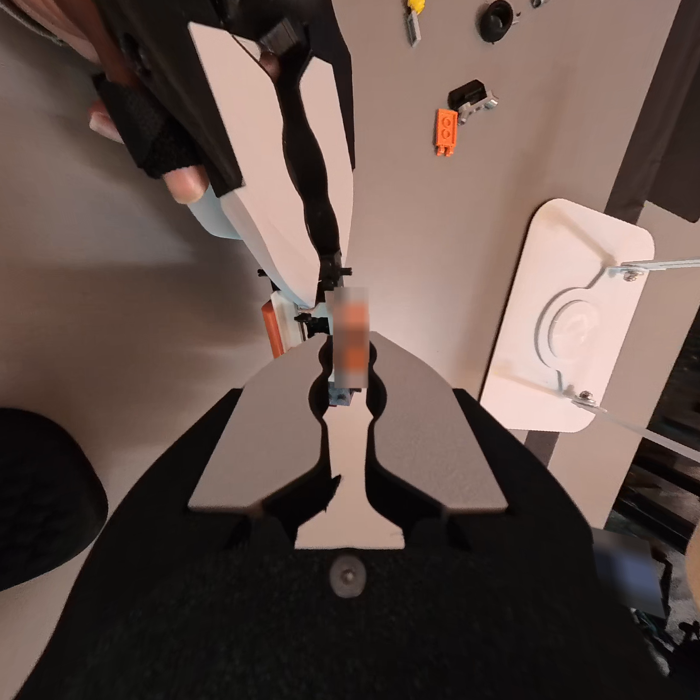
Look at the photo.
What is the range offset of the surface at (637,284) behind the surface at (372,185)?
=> Roughly 9.5 centimeters
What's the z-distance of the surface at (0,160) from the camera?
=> Roughly 18.0 centimeters
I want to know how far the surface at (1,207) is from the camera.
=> Roughly 18.4 centimeters
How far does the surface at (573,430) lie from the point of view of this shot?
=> Roughly 36.2 centimeters
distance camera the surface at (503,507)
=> Roughly 6.3 centimeters
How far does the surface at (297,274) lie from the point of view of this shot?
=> Roughly 12.8 centimeters
